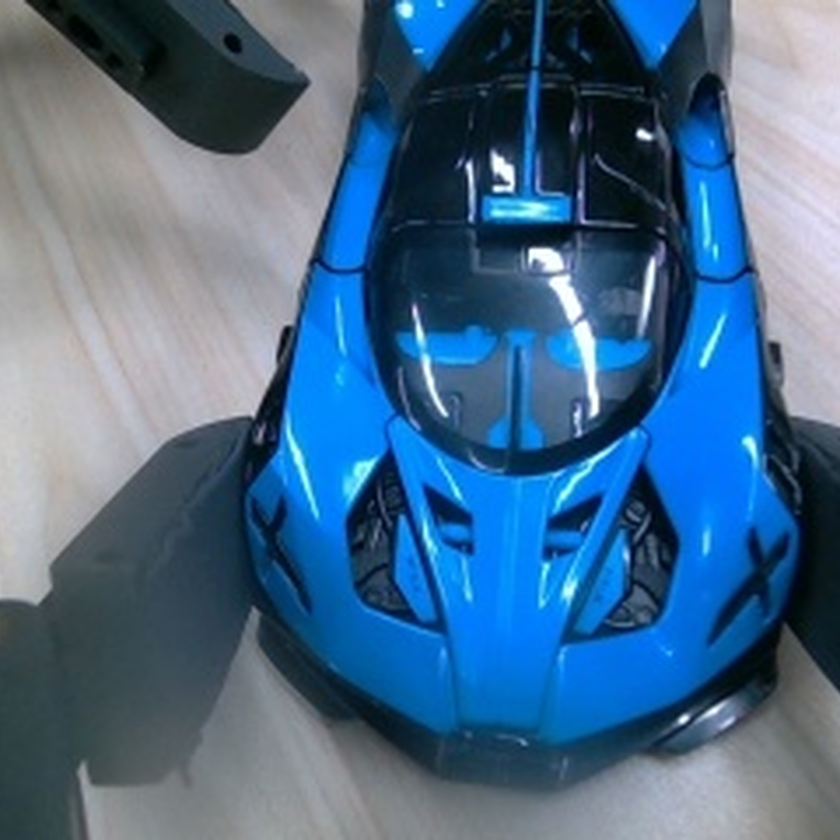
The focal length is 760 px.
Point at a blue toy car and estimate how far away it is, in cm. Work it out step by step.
Location: (519, 484)
Edge pixels: (267, 393), (778, 393)
Apparent span = 778 - 267 = 511 px
Actual span ≈ 5.5 cm
Depth = focal length · actual span / apparent span = 760 · 5.5 / 511 = 8.2 cm
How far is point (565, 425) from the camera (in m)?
0.078
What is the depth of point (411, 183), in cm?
9.2
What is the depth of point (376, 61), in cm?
10.7
